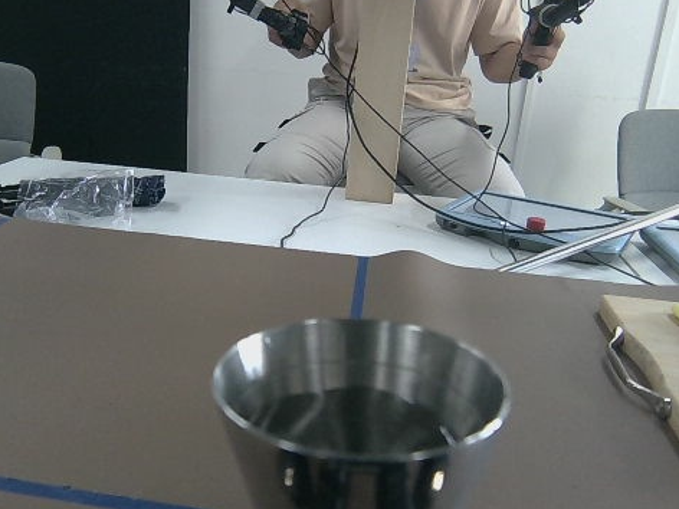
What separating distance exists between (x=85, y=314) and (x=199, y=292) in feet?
0.33

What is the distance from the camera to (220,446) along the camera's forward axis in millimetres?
386

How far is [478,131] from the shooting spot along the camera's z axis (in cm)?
161.6

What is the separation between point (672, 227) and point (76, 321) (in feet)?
3.38

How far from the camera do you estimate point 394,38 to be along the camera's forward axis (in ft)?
3.96

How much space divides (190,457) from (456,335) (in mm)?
255

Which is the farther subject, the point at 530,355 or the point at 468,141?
the point at 468,141

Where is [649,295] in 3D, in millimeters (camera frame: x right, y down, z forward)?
(294, 39, 658)

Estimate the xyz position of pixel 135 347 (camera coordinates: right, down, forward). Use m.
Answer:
(-0.149, 0.068, 0.484)

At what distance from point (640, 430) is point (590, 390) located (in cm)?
4.9

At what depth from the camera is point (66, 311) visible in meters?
0.53

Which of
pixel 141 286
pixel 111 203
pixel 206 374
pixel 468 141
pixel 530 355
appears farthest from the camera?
pixel 468 141

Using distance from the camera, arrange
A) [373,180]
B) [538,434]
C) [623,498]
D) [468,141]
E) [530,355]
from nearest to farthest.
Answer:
[623,498], [538,434], [530,355], [373,180], [468,141]

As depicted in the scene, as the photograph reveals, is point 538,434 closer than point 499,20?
Yes

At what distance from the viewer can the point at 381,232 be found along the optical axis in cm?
113.4

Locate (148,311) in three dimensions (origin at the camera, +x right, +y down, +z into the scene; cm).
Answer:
(-15.6, 4.7, 54.2)

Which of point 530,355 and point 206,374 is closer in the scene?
point 206,374

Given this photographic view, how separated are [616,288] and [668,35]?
209.7cm

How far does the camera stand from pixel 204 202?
1215mm

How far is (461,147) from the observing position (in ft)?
5.09

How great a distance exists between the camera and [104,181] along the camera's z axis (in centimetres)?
103.4

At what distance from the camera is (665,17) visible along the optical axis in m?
2.39

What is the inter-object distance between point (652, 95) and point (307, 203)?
5.806 feet
